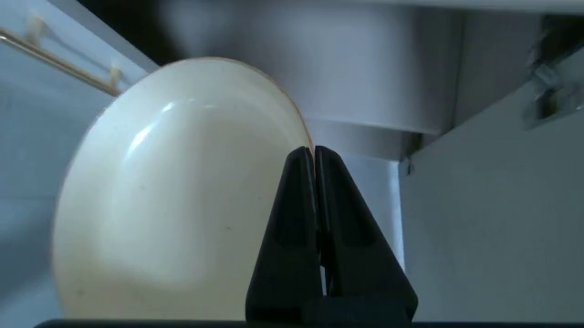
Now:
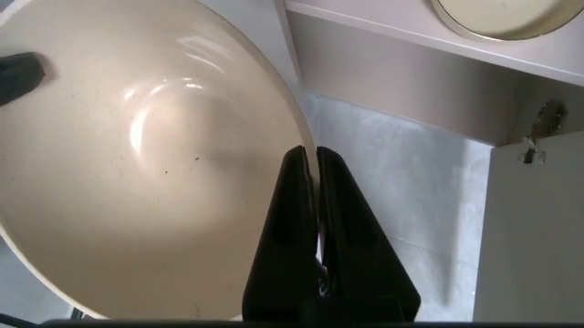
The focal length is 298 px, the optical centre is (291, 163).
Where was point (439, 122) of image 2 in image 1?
[358, 152]
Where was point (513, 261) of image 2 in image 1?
[415, 250]
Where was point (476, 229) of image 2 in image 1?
hidden
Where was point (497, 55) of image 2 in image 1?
[338, 117]
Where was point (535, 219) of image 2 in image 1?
[418, 216]
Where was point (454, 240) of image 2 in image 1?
[393, 243]
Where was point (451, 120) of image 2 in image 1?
[366, 149]
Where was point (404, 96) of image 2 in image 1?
[328, 135]
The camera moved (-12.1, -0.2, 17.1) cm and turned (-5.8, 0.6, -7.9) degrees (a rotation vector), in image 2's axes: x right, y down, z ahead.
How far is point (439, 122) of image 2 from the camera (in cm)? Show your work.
In image 1: (358, 152)
Lens distortion: small
With the camera's turn undone = (358, 152) rotated by (5.8, -0.6, 7.9) degrees = (358, 131)
Shift in x = 358 − 439 = -81 px
Pixels from centre = 358 − 291 = 67 px
Depth = (focal length × move right − pixels from centre × move ahead) / shift = (298 × (-12.1) − 67 × 17.1) / (-81) = (-3605.8 − 1145.7) / (-81) = -4751.5 / (-81) = 58.7 cm
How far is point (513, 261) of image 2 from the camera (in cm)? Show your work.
In image 1: (415, 250)
Lens distortion: small
With the camera's turn undone = (415, 250) rotated by (5.8, -0.6, 7.9) degrees = (397, 233)
Shift in x = 397 − 513 = -116 px
Pixels from centre = 397 − 291 = 106 px
Depth = (focal length × move right − pixels from centre × move ahead) / shift = (298 × (-12.1) − 106 × 17.1) / (-116) = (-3605.8 − 1812.6) / (-116) = -5418.4 / (-116) = 46.7 cm
